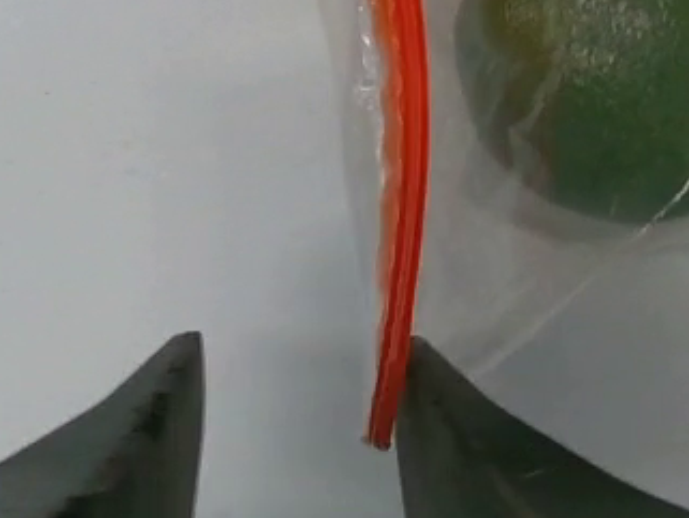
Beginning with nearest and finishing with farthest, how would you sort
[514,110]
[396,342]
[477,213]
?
[396,342] → [514,110] → [477,213]

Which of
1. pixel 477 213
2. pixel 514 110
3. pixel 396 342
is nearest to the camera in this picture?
pixel 396 342

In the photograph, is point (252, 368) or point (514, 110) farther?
point (252, 368)

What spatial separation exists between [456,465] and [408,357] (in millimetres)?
41

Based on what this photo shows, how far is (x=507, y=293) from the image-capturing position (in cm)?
20.6

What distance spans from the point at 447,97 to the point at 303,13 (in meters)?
0.042

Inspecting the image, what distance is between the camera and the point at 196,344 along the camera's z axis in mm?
144

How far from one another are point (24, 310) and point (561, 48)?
139 millimetres

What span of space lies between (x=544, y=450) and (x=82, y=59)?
158 millimetres

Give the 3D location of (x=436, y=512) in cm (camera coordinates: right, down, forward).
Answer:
(1.1, 3.1, 10.4)

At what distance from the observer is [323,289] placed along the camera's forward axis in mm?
207

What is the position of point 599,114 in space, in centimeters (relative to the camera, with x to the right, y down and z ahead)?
(4.6, -2.6, 15.4)

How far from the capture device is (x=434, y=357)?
13.3cm

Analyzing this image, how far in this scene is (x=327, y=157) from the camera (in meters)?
0.207

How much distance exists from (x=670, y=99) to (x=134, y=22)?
12.7cm

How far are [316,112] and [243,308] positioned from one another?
0.168 ft

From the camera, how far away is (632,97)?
15.1 cm

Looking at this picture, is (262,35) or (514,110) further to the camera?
(262,35)

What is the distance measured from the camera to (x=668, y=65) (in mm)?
148

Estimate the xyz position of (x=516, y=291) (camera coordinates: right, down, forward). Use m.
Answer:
(0.041, 0.008, 0.206)

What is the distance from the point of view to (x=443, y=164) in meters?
0.199

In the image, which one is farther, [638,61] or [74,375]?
[74,375]

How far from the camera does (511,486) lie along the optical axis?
0.084 m
